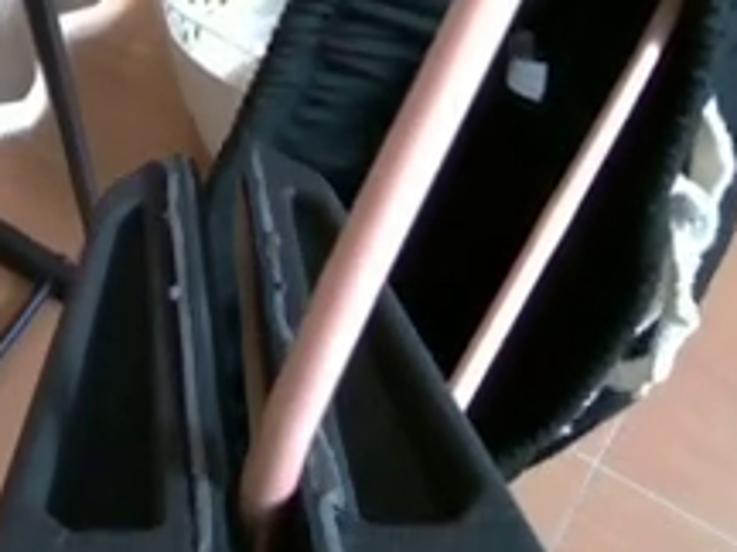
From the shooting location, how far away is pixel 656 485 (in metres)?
1.29

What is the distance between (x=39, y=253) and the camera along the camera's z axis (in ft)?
3.97

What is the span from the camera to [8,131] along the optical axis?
1.29m

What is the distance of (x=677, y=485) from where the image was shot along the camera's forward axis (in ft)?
4.25

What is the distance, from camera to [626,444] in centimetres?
130.6
